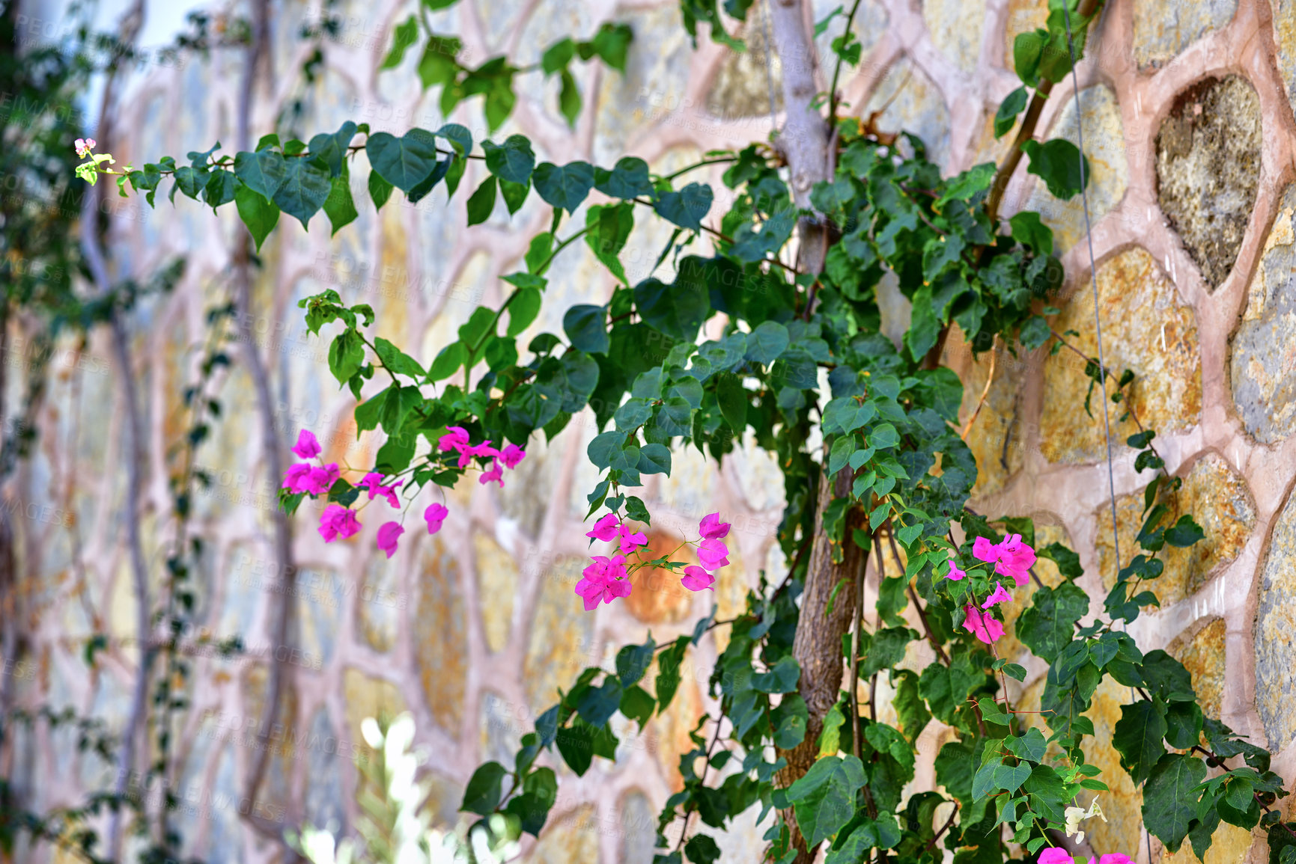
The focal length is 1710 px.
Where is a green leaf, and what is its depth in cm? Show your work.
Location: (1172, 797)
Edge pixels: (1166, 846), (1181, 754)
Size in the image = sqrt((1181 - 1166)^2 + (846 - 754)^2) = 93 px
Physical size: about 9.2 cm
Distance = focal length * physical size / size in the image = 1710 * 9.2 / 93 = 169.2 cm
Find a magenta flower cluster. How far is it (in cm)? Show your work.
Location: (381, 488)
Edge pixels: (285, 488), (524, 458)
Size in the image = sqrt((524 - 285)^2 + (488 - 458)^2) = 241 px
Physical size: about 26.1 cm
Distance = focal length * physical size / size in the image = 1710 * 26.1 / 241 = 185.2 cm
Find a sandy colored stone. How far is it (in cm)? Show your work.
Location: (1125, 346)
Edge pixels: (1076, 463), (1161, 274)
Size in the image = sqrt((1161 - 1076)^2 + (463 - 274)^2) = 207 px
Physical size: about 23.6 cm
Distance = focal length * physical size / size in the image = 1710 * 23.6 / 207 = 195.0 cm
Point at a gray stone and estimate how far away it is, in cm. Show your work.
Location: (1211, 168)
Edge pixels: (1208, 283), (1214, 78)
Size in the image = sqrt((1214 - 1208)^2 + (283 - 78)^2) = 205 px
Physical size: about 22.3 cm
Distance = focal length * physical size / size in the image = 1710 * 22.3 / 205 = 186.0 cm
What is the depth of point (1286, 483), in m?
1.750
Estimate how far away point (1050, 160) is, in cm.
195.7
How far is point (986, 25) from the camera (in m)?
2.158
